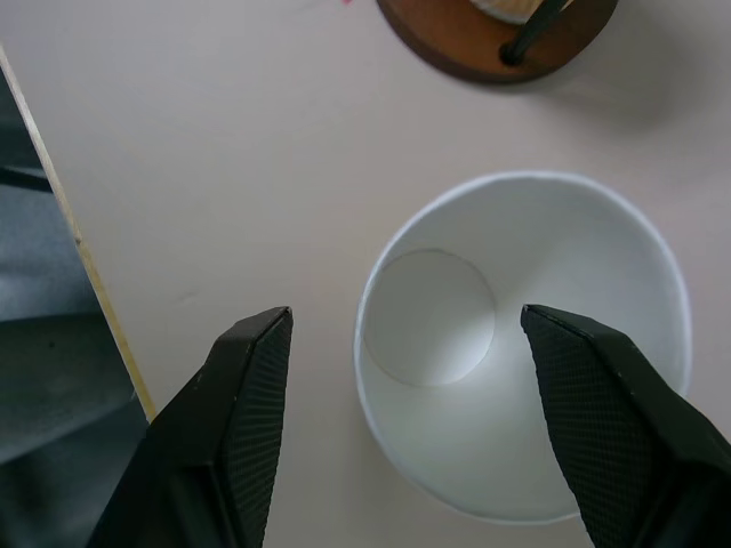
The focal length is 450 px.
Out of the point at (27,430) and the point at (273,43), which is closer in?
The point at (273,43)

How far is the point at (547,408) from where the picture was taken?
9 cm

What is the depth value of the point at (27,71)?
16 cm

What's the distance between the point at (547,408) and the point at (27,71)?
20 cm

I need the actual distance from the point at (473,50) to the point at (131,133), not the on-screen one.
14 cm

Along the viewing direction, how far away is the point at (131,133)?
17 cm

